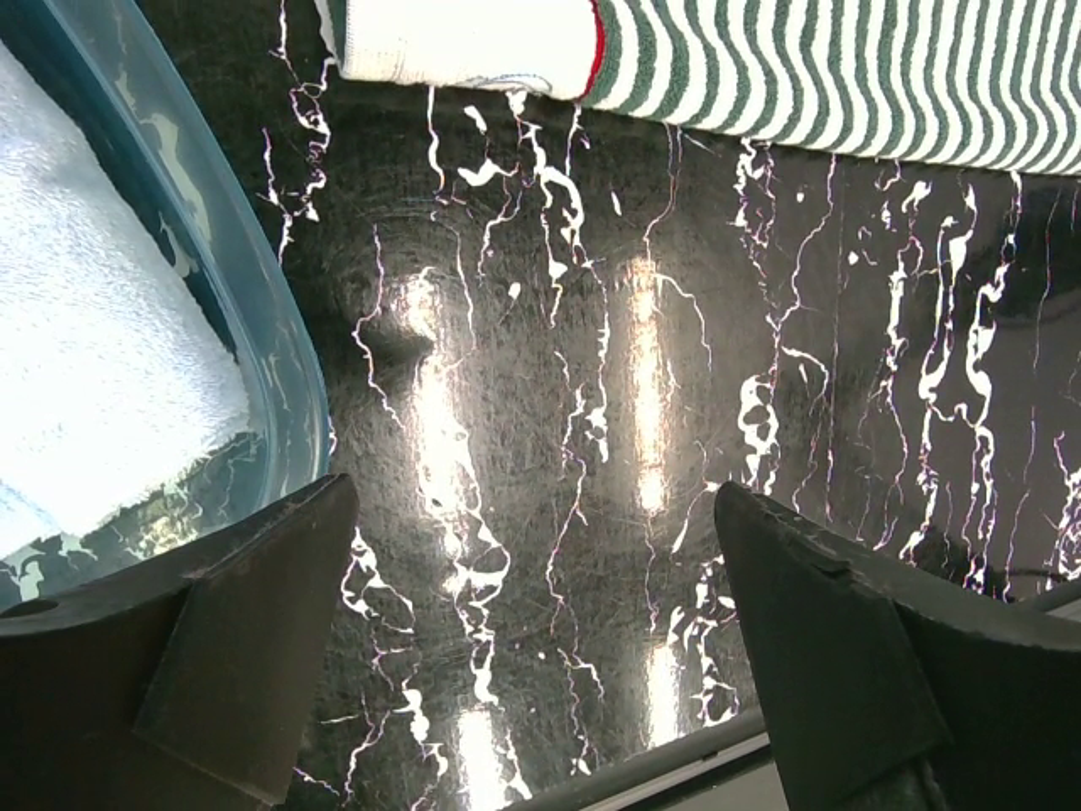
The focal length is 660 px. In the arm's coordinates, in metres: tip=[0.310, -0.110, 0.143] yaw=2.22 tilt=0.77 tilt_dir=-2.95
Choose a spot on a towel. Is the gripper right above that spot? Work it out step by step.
Towel: at (958, 83)
Going straight down, the gripper lands at: (409, 400)
Gap right in the picture ~ 0.290 m
Gap up in the picture ~ 0.154 m
Picture right, in the arm's axes = (cos(yaw), sin(yaw)) = (cos(2.22), sin(2.22)) = (-0.605, 0.797)
Picture up, in the arm's axes = (-sin(yaw), cos(yaw)) = (-0.797, -0.605)
Move = gap right * picture right + gap up * picture up = 0.290 * (-0.605, 0.797) + 0.154 * (-0.797, -0.605) = (-0.298, 0.138) m
Target = tip + move = (0.310, -0.110) + (-0.298, 0.138) = (0.012, 0.028) m
Length of the move = sqrt((-0.298)**2 + 0.138**2) = 0.328 m
Lined up (within 0.02 m)? 0.328 >= 0.02, so no
